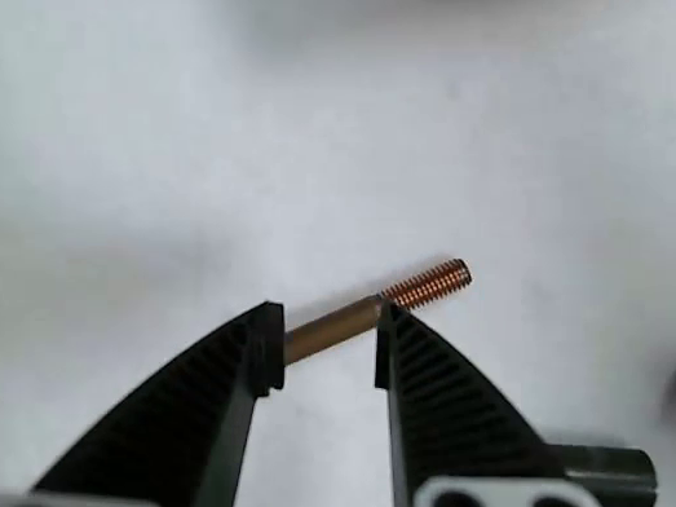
depth of pixel <334, 322> = 18.5 cm
nearer item, pixel <235, 369> vs pixel <13, 419> = pixel <235, 369>
direct distance pixel <419, 18>–pixel <235, 369> = 12.3 cm
shallower of pixel <582, 82> and pixel <199, 462> = pixel <199, 462>
